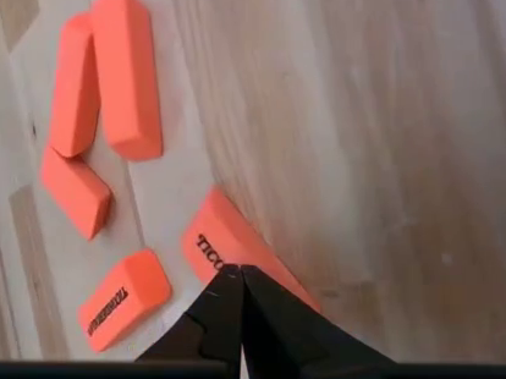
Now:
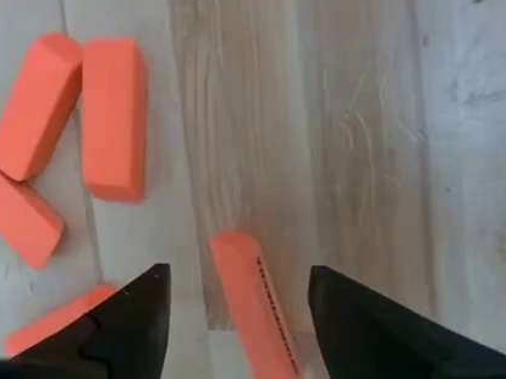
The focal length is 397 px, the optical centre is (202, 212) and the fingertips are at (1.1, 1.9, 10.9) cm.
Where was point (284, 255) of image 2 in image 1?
[302, 177]
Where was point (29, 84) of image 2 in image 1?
[64, 66]
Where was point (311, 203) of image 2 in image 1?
[320, 99]
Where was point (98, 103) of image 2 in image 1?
[105, 60]
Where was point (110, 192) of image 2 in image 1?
[130, 148]
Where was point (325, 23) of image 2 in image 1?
out of view
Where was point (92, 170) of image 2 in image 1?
[110, 129]
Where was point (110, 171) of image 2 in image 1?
[123, 124]
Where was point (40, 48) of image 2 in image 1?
[67, 30]
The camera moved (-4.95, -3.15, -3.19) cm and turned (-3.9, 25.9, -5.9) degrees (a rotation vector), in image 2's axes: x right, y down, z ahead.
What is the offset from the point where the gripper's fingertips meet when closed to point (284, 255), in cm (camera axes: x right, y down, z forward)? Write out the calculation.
Match in image 1: (302, 177)
Lens distortion: small
Corrected for the turn = (302, 177) rotated by (3.9, -25.9, 5.9) degrees = (124, 151)
Shift in x = 124 − 284 = -160 px
Pixels from centre = 124 − 202 = -78 px
Depth = (focal length × move right − pixels from centre × move ahead) / shift = (397 × (-4.95) − (-78) × (-3.19)) / (-160) = (-1965.15 − 248.82) / (-160) = -2213.97 / (-160) = 13.8 cm
Right of the camera = (x − centre x) × depth / focal length = (284 − 202) × 13.8 / 397 = 2.9 cm
Down from the camera = (y − centre y) × depth / focal length = (255 − 212) × 13.8 / 397 = 1.5 cm
From the fingertips = (right, down, depth) − fingertips = (2.9, 1.5, 13.8) − (1.1, 1.9, 10.9) = (1.8, -0.4, 2.9) cm
Between the fingers? no
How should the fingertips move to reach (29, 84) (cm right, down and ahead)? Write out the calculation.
Match in image 1: (64, 66)
Lens distortion: small
Corrected for the turn = (64, 66) rotated by (3.9, -25.9, 5.9) degrees = (-180, -51)
Shift in x = -180 − 29 = -209 px
Pixels from centre = -180 − 202 = -382 px
Depth = (focal length × move right − pixels from centre × move ahead) / shift = (397 × (-4.95) − (-382) × (-3.19)) / (-209) = (-1965.15 − 1218.58) / (-209) = -3183.73 / (-209) = 15.2 cm
Right of the camera = (x − centre x) × depth / focal length = (29 − 202) × 15.2 / 397 = -6.6 cm
Down from the camera = (y − centre y) × depth / focal length = (84 − 212) × 15.2 / 397 = -4.9 cm
From the fingertips = (right, down, depth) − fingertips = (-6.6, -4.9, 15.2) − (1.1, 1.9, 10.9) = (-7.7, -6.8, 4.3) cm
Between the fingers? no
